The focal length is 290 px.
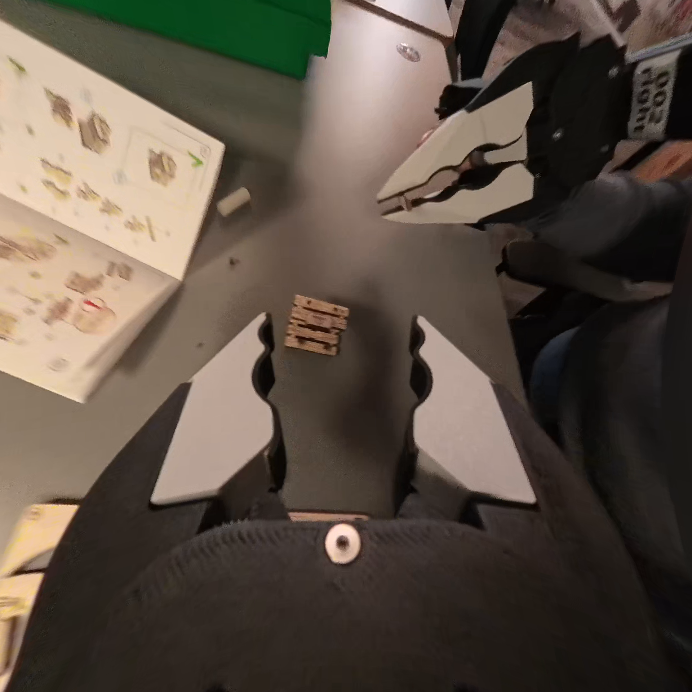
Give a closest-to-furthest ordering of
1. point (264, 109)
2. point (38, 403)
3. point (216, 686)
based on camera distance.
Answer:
point (216, 686), point (38, 403), point (264, 109)

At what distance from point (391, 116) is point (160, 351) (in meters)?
0.35

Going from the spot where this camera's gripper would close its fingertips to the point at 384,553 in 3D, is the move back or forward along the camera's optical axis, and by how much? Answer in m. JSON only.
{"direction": "back", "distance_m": 0.103}

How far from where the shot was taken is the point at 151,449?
0.07 meters

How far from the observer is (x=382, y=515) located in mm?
176

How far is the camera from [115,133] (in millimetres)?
167

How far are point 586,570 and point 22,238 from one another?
10.72 inches

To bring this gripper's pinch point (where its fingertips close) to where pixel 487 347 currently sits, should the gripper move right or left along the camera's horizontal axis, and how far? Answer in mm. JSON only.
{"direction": "right", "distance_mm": 120}

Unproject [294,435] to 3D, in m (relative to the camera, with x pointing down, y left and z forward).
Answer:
(0.055, 0.032, 0.179)

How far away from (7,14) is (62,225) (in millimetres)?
213

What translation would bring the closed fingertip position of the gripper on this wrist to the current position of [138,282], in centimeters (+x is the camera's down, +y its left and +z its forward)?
(-2.4, 12.7, 2.4)

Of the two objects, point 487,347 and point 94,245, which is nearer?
point 94,245

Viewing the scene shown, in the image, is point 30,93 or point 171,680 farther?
point 30,93

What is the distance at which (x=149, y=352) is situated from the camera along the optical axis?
173 mm

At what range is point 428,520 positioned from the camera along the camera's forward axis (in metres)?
0.06

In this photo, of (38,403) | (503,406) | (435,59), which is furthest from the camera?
(435,59)

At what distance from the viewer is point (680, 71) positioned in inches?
5.72

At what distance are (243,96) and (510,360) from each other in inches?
13.58

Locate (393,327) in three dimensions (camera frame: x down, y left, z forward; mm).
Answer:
(-14, -37, 228)

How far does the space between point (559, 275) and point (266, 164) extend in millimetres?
433

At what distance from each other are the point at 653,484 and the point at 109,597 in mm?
324

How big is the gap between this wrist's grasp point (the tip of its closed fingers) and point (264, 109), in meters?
0.26

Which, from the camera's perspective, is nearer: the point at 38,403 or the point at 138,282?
the point at 38,403

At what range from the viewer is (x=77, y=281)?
163 millimetres

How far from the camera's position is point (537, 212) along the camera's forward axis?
0.20m

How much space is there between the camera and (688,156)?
2.949ft

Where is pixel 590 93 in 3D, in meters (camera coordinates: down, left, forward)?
(-0.149, -0.145, 0.172)
